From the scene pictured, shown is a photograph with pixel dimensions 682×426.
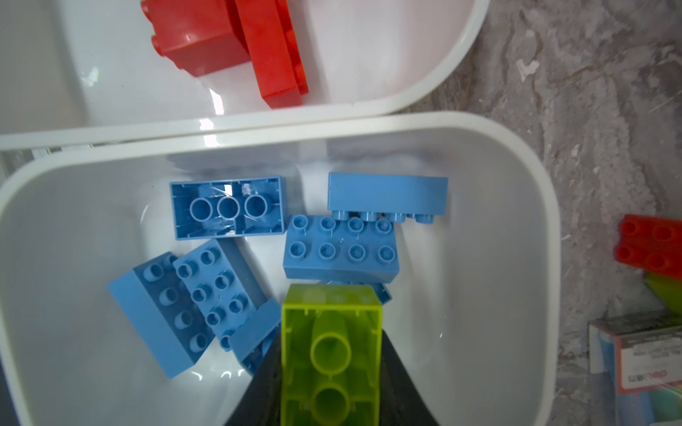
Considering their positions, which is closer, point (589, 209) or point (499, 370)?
point (499, 370)

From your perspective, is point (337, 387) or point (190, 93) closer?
point (337, 387)

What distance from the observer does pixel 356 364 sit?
0.08 meters

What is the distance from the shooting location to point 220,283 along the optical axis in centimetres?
14.4

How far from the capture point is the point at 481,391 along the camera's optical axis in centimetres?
12.9

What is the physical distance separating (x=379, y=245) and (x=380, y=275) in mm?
16

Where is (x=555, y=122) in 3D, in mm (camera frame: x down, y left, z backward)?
(-53, -151, -156)

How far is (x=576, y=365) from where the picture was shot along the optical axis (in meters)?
0.18

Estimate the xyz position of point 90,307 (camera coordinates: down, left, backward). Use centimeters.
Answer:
(5.4, 13.5, -13.7)

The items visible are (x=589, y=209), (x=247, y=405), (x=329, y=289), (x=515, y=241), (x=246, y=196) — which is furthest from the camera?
(x=589, y=209)

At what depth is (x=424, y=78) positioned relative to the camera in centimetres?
9.0

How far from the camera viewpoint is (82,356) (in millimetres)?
132

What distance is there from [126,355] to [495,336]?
0.724ft

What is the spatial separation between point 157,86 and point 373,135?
0.468 ft

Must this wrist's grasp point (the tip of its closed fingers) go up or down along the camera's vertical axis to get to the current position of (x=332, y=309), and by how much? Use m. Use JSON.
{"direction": "up", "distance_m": 0.019}

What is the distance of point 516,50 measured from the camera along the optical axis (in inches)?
5.92

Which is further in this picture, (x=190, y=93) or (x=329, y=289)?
(x=190, y=93)

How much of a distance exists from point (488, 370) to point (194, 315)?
6.87 inches

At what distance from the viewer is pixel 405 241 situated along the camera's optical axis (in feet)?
0.53

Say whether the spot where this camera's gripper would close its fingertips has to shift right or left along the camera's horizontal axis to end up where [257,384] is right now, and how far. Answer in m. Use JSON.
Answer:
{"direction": "left", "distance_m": 0.018}

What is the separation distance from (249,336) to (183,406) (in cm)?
9.0

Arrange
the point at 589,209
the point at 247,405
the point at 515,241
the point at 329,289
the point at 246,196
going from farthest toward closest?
1. the point at 589,209
2. the point at 246,196
3. the point at 515,241
4. the point at 329,289
5. the point at 247,405

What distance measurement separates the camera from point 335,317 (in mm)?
78

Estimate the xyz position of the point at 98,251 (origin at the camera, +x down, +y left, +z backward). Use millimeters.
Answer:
(24, 133, -140)

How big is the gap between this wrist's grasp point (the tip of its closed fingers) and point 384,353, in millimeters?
27

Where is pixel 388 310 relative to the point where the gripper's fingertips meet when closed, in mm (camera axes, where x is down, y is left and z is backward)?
(17, -46, -73)

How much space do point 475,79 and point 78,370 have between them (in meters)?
0.28
